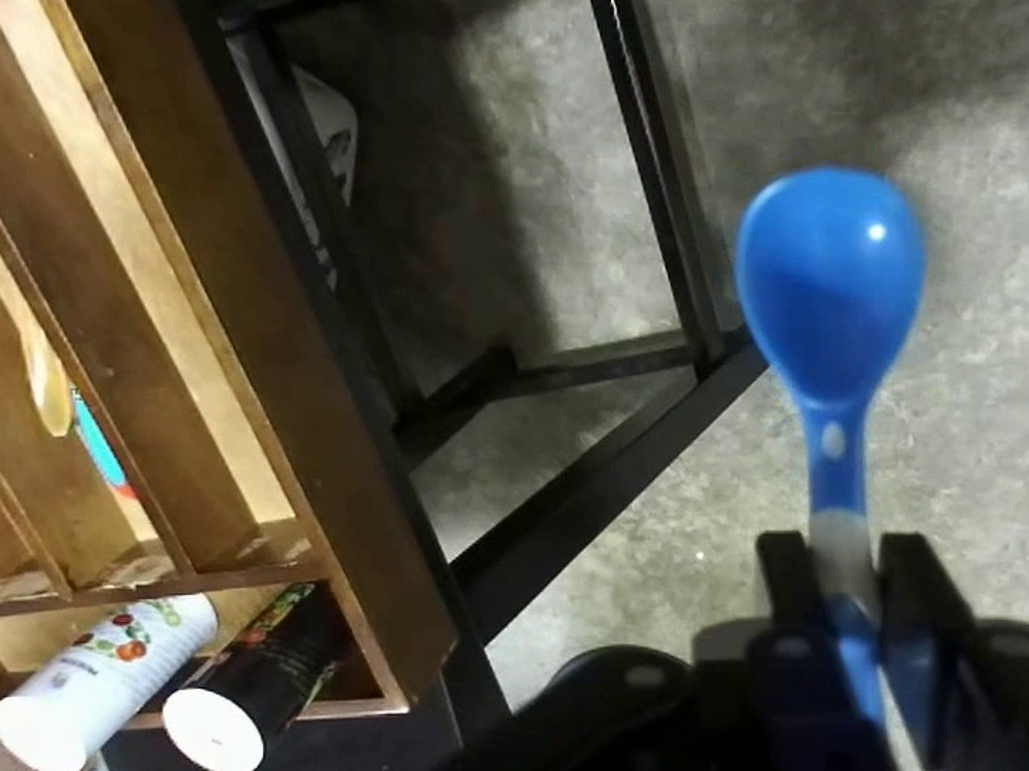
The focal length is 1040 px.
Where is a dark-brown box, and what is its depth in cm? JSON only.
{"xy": [235, 281], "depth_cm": 38.3}
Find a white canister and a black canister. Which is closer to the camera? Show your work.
White canister: pixel (108, 679), depth: about 45.0 cm
Black canister: pixel (265, 679), depth: about 40.9 cm
Depths: 40.9 < 45.0
Closer to the camera: black canister
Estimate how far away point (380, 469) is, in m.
0.454
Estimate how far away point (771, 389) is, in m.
1.115
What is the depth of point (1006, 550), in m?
1.138
